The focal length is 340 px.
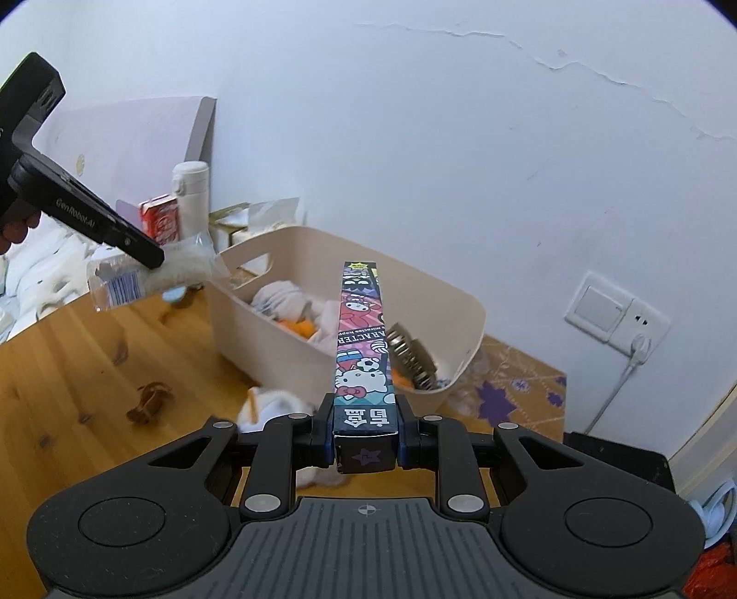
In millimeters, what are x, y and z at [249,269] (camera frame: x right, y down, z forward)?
(-187, -85, 496)

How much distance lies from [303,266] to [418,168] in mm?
229

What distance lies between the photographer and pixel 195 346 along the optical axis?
39.4 cm

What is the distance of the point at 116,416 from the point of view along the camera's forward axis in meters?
0.28

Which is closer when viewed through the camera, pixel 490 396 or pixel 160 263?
pixel 160 263

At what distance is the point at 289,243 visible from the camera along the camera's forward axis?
45.9cm

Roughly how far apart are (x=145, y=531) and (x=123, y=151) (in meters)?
1.03

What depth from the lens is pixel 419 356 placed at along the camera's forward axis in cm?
34.3

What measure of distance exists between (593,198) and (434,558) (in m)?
0.51

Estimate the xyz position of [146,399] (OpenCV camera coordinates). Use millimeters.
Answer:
(-236, 77, 298)

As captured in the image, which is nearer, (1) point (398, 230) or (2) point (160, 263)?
(2) point (160, 263)

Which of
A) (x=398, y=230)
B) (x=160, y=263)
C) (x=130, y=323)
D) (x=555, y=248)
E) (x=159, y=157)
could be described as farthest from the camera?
(x=159, y=157)

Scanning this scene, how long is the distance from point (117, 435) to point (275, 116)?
571mm

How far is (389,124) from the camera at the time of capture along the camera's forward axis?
0.47m

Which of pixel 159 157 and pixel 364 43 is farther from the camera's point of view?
pixel 159 157

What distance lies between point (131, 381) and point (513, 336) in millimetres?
559

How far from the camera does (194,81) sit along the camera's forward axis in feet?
1.83

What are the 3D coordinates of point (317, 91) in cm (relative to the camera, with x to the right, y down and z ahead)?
(-9.4, -39.7, 48.3)

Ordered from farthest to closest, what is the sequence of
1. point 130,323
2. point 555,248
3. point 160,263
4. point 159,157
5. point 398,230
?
point 159,157
point 398,230
point 555,248
point 130,323
point 160,263

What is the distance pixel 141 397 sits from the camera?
29.6 cm

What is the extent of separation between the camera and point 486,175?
44.7cm

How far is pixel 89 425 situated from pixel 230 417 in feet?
0.55

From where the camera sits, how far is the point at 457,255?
0.52m
